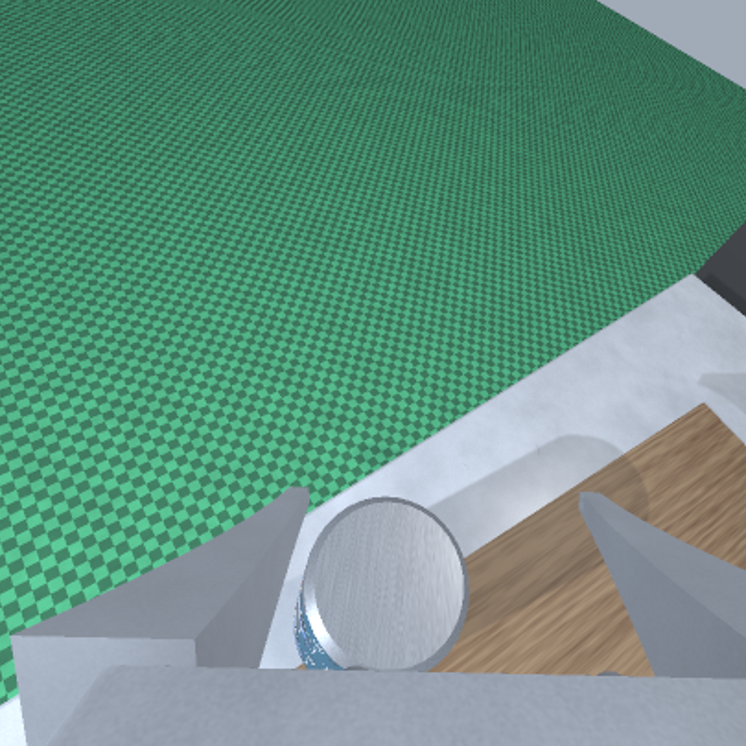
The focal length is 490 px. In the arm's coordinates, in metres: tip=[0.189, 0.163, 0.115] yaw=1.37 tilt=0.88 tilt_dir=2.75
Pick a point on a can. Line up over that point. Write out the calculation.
Can: pixel (382, 590)
Spot straight below the gripper: (388, 565)
Error right in the picture ≈ -0.002 m
Error up in the picture ≈ -0.010 m
Picture right, in the arm's axes = (cos(yaw), sin(yaw)) = (cos(1.37), sin(1.37)) = (0.199, 0.980)
Picture up, in the arm's axes = (-sin(yaw), cos(yaw)) = (-0.980, 0.199)
Move = error right × picture right + error up × picture up = -0.002 × (0.199, 0.980) + (-0.010) × (-0.980, 0.199) = (0.009, -0.004) m
Goal = tip + move = (0.189, 0.163) + (0.009, -0.004) = (0.198, 0.159) m
Length of the move = √(0.009² + (-0.004)²) = 0.010 m
Already lined up (within 0.02 m)? 0.010 < 0.02, so yes
